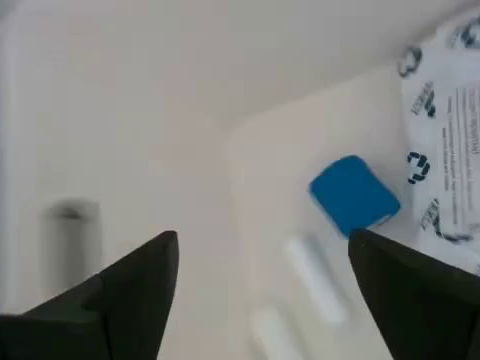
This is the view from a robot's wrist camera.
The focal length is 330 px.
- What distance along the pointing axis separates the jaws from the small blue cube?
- 12.6 cm.
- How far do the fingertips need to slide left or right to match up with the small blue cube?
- Right by 8.5 cm.
